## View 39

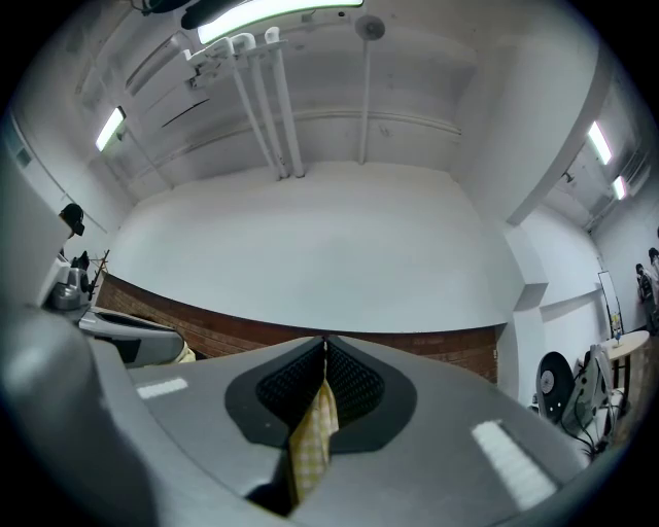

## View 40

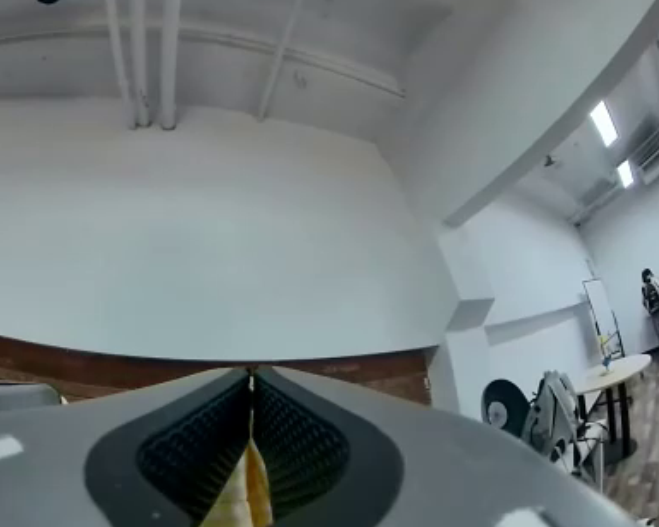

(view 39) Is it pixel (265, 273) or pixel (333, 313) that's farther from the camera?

pixel (265, 273)

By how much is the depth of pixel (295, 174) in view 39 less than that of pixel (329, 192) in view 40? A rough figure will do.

0.2 meters

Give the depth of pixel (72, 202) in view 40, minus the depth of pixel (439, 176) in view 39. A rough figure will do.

-0.5 meters

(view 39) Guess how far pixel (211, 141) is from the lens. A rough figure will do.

approximately 1.3 meters

